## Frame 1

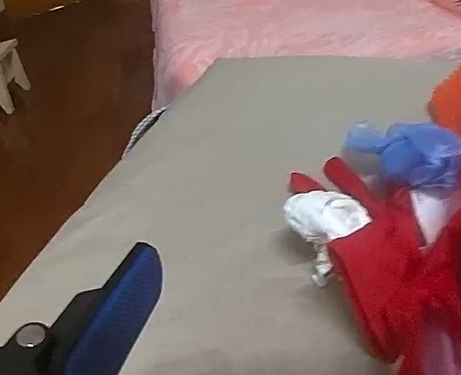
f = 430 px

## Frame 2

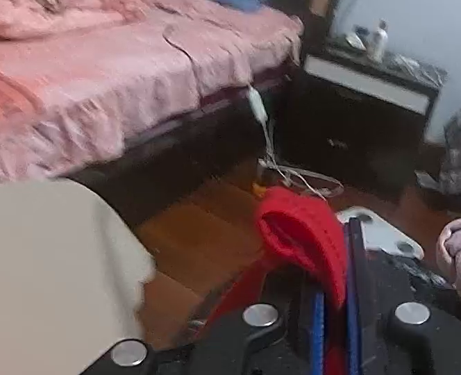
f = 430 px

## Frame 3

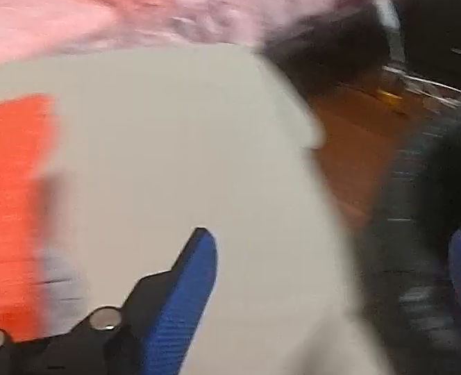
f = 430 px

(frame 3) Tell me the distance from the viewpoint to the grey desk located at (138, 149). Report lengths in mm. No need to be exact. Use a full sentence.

In camera coordinates, the grey desk located at (138, 149) has a depth of 305 mm.

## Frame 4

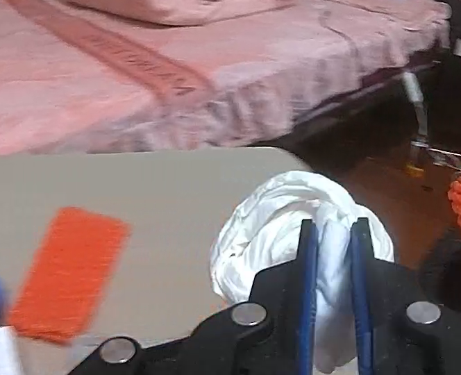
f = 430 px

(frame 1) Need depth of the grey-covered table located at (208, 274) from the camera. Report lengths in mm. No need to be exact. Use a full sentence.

The camera is separated from the grey-covered table located at (208, 274) by 286 mm.

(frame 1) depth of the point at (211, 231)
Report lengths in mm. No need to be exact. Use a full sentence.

The point at (211, 231) has a depth from the camera of 316 mm.

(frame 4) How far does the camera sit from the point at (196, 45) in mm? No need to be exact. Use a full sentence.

As far as I can tell, the point at (196, 45) is 969 mm from the camera.

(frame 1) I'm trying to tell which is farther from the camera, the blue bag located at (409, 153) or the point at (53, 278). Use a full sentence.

Of the blue bag located at (409, 153) and the point at (53, 278), the more remote from the camera is the point at (53, 278).

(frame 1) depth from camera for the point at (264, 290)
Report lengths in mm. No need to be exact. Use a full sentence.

Seen from the camera, the point at (264, 290) lies at a depth of 268 mm.

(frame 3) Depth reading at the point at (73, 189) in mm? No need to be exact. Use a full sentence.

The estimated depth of the point at (73, 189) from the camera is 272 mm.

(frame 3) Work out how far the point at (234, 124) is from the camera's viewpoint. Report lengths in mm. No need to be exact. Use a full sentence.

Measured from the camera, the point at (234, 124) is 331 mm away.

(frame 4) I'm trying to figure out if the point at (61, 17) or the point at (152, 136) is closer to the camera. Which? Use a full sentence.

Weighing the point at (61, 17) against the point at (152, 136) for camera distance, the nearer is the point at (152, 136).

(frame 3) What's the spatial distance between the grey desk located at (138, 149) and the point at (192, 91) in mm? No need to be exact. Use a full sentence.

The point at (192, 91) lies at a distance from the grey desk located at (138, 149) of about 88 mm.

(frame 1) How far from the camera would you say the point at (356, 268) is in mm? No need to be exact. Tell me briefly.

The point at (356, 268) is at a depth of 190 mm.

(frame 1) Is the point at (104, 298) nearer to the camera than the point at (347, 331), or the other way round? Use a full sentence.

Of the point at (347, 331) and the point at (104, 298), the one in front from the camera's view is the point at (104, 298).

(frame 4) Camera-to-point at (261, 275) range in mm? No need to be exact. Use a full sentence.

From the lens, the point at (261, 275) is about 100 mm away.

